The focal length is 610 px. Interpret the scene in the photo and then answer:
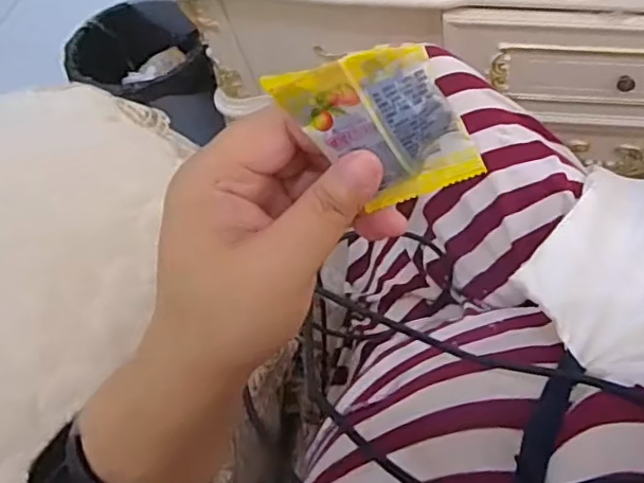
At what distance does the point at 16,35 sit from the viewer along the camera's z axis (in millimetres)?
1963

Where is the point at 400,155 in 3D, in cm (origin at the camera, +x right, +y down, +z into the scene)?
(3.2, -3.4, 23.5)

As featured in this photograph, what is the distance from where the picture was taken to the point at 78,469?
283mm

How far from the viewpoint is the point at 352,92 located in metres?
0.223

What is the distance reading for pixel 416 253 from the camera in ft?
1.860

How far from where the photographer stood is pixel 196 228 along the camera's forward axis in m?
0.247

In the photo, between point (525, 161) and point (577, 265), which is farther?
point (525, 161)

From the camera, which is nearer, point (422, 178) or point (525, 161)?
point (422, 178)

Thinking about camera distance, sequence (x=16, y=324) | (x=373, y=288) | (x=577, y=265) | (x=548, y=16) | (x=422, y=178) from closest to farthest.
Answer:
(x=422, y=178) < (x=577, y=265) < (x=16, y=324) < (x=373, y=288) < (x=548, y=16)

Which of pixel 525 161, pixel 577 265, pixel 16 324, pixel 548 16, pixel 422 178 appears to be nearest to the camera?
pixel 422 178

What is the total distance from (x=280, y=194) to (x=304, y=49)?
0.821 metres

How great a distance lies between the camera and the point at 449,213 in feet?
1.699

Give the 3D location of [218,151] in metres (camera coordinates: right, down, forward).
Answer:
(-0.037, -0.035, 0.246)

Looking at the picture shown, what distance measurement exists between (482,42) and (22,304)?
27.33 inches

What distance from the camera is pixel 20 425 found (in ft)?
1.372

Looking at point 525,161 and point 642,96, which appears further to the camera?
point 642,96

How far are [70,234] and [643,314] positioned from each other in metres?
0.419

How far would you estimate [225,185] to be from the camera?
244 millimetres

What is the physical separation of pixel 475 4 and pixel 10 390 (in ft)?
2.381

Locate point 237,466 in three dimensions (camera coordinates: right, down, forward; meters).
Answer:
(-0.062, 0.182, 0.549)

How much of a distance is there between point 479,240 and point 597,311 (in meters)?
0.149

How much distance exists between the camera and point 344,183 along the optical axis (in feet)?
0.773

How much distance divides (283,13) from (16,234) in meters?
0.639
